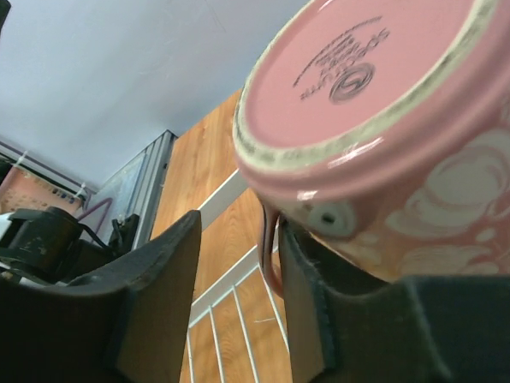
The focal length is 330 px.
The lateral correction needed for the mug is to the right.
